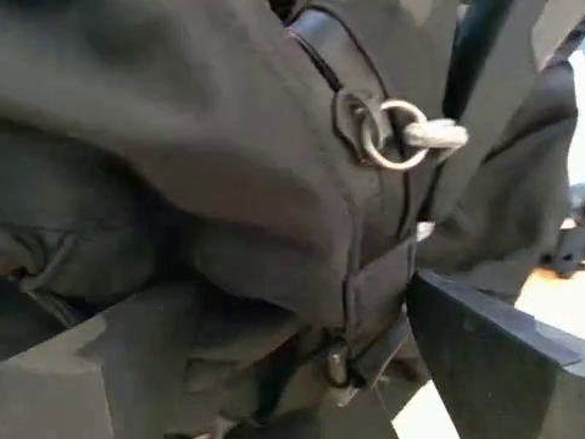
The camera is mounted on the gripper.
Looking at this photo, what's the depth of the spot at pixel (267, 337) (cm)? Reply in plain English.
That's 9.4 cm.
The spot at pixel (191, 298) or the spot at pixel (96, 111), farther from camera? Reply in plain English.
Probably the spot at pixel (191, 298).
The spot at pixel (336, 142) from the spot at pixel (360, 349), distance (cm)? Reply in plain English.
About 5.8 cm.
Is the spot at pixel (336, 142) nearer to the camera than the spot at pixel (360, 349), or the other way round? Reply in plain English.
I'd say the spot at pixel (336, 142).
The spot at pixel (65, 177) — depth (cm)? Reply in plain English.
It's roughly 7.5 cm from the lens.
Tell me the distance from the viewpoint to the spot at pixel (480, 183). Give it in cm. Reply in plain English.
Maybe 15.6 cm.
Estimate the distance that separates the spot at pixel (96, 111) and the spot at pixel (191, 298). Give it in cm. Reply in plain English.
roughly 4.9 cm
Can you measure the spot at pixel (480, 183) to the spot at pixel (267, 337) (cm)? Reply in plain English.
10.8 cm or so.
